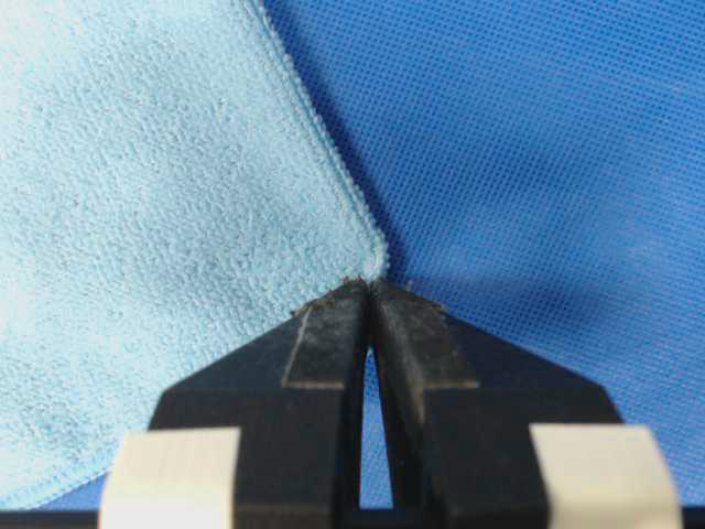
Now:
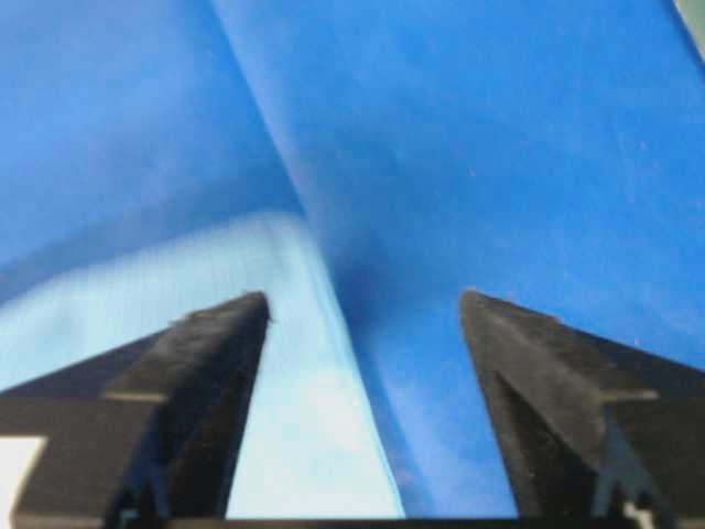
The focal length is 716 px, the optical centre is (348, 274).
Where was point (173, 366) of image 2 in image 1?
on the gripper
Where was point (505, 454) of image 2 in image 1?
on the gripper
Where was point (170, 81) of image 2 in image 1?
out of view
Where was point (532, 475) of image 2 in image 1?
on the gripper
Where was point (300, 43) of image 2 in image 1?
out of view
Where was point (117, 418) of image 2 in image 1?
on the gripper
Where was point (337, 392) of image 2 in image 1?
out of view
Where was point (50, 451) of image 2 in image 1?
on the gripper
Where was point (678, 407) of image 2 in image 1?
on the gripper
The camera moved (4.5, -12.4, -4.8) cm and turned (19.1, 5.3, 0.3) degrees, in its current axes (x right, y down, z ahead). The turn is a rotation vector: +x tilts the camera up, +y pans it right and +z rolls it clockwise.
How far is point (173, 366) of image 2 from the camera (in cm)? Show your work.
Match in image 1: it moves with the camera, so can't triangulate
Depth ≈ 10.1 cm
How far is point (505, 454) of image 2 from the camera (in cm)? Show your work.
Match in image 1: it moves with the camera, so can't triangulate
Depth ≈ 13.0 cm
